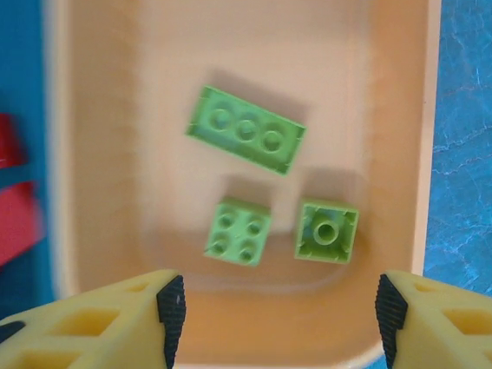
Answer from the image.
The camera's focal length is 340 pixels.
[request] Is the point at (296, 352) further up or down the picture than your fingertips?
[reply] Down
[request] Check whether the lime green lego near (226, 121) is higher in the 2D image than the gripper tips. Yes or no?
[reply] Yes
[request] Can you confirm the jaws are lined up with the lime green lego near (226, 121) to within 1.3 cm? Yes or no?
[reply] No
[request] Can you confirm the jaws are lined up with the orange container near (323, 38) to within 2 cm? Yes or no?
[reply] No
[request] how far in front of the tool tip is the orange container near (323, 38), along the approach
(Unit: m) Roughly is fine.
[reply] 0.15 m
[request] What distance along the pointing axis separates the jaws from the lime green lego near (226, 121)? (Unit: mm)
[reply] 116 mm
